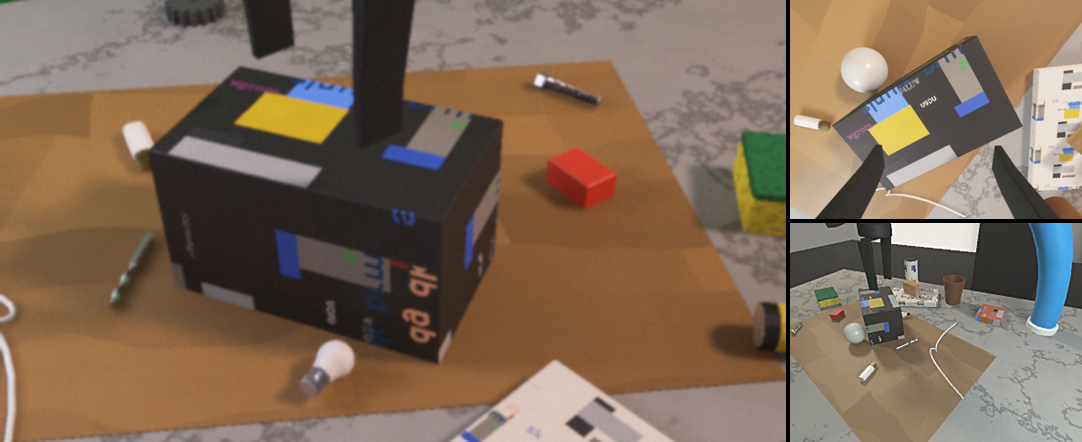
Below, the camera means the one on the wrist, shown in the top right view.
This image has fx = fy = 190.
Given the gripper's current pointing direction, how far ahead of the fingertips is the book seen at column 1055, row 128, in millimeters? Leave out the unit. 113
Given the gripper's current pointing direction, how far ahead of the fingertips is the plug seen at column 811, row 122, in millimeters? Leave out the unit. 131
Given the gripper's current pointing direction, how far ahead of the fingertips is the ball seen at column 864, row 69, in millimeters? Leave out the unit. 87
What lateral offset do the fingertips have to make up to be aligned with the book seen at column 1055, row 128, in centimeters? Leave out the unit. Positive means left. -16.7
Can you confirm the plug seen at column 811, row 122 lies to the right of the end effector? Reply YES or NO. NO
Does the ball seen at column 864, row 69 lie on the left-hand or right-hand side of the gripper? left
